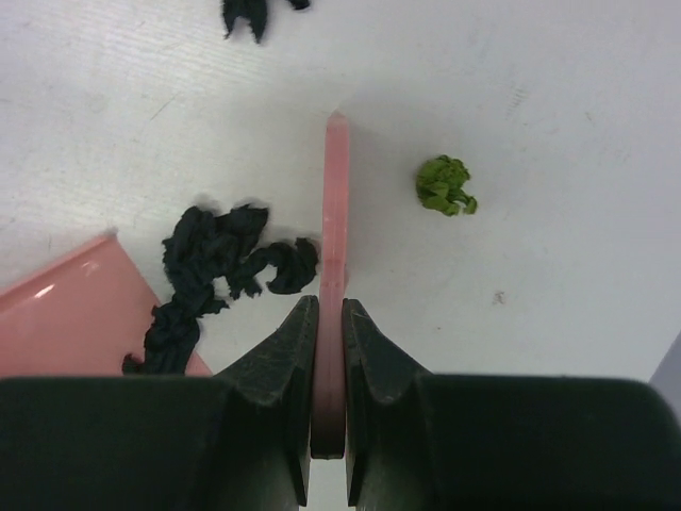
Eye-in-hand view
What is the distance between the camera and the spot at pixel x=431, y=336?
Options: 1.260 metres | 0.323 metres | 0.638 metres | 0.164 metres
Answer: 0.323 metres
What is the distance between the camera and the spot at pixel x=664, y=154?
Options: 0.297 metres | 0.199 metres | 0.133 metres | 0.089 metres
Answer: 0.297 metres
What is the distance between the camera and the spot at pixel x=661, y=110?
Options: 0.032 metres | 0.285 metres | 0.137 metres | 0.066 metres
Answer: 0.285 metres
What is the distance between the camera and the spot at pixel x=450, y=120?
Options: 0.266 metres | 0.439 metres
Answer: 0.266 metres
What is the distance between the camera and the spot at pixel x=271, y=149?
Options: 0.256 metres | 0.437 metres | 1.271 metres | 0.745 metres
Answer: 0.256 metres
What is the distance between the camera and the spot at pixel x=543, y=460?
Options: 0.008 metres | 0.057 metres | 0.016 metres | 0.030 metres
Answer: 0.030 metres
